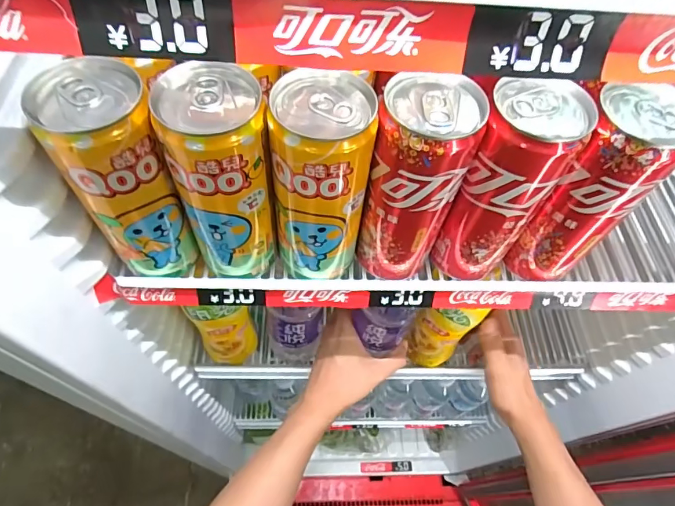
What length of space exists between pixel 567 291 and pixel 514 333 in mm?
166

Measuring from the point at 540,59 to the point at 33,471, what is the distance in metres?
1.805

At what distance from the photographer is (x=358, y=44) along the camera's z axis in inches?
5.64

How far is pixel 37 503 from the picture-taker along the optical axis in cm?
137.1

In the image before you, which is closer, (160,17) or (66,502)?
(160,17)

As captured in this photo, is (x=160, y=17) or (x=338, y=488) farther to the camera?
(x=338, y=488)

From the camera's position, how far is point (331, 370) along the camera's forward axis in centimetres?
47.2

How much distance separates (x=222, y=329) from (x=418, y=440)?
0.859 m

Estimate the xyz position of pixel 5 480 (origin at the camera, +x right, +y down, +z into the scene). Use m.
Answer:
(-1.052, 0.722, 1.385)

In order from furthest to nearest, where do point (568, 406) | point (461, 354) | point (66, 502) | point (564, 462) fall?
point (66, 502), point (568, 406), point (461, 354), point (564, 462)

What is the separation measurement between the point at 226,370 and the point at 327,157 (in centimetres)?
40.6

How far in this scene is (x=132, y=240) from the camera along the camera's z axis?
266 millimetres

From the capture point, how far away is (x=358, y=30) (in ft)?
0.461

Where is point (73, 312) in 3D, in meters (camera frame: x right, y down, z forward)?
(-0.173, 0.039, 0.286)

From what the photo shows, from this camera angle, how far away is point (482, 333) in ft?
1.521

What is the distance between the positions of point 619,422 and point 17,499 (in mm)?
1683

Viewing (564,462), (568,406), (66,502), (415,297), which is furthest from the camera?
(66,502)

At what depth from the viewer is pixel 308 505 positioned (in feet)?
3.590

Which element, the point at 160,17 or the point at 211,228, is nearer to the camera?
the point at 160,17

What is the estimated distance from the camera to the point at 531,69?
0.497 feet

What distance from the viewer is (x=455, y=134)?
0.216 meters

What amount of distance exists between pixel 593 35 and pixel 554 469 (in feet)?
1.413

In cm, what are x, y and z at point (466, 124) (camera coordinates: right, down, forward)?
(6.3, -6.3, 21.5)
